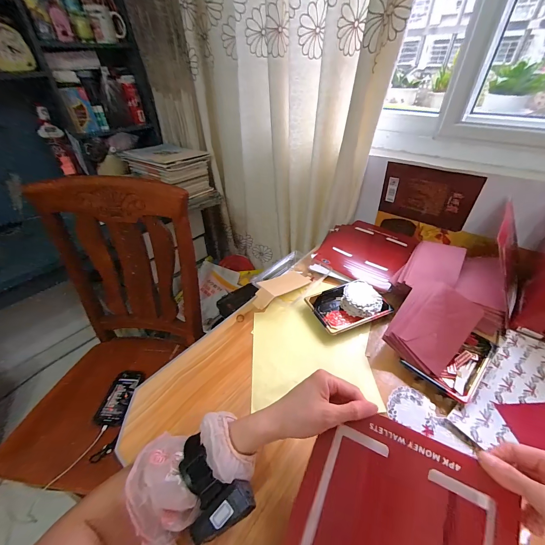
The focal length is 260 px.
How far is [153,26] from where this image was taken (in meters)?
0.913

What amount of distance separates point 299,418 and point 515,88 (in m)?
1.196

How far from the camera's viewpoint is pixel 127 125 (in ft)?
3.426

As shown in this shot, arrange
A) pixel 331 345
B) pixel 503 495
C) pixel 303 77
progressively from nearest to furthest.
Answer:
pixel 503 495 < pixel 331 345 < pixel 303 77

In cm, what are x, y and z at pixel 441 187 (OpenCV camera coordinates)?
(45.1, -22.7, 69.8)

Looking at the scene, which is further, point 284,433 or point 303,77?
point 303,77

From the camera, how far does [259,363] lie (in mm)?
486

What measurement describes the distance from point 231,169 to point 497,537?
1205mm

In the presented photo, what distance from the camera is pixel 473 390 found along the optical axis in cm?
41.8

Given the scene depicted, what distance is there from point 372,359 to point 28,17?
133.8 cm

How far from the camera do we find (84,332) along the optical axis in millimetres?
1381

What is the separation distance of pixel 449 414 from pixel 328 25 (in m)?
0.814

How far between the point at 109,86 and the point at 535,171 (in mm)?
1349

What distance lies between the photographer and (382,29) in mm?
550

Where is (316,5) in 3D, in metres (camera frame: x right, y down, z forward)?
(0.107, -0.646, 0.633)

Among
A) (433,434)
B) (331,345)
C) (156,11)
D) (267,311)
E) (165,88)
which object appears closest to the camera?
(433,434)

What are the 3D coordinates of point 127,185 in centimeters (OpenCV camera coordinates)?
(-35.2, -21.1, 63.4)

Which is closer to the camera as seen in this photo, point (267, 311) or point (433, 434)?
point (433, 434)

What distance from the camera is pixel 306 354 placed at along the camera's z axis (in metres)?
0.499

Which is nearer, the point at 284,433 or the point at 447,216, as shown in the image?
the point at 284,433

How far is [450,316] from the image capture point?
0.487 metres

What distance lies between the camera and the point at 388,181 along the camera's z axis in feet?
2.519

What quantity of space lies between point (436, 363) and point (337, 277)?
276 mm
